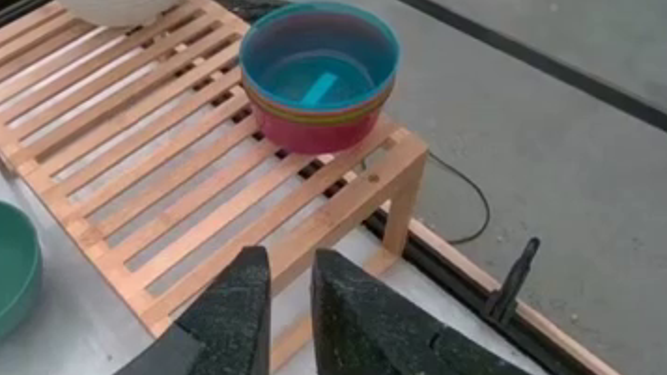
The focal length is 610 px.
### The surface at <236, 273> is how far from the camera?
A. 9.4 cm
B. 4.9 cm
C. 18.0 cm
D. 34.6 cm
A.

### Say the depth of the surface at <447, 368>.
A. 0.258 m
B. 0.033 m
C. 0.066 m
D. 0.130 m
C.

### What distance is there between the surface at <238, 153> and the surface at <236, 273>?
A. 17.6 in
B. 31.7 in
A.

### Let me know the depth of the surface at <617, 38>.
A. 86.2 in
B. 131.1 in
A.

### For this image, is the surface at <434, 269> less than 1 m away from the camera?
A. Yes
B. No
A.

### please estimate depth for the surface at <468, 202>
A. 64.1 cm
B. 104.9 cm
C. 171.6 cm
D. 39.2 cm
C.

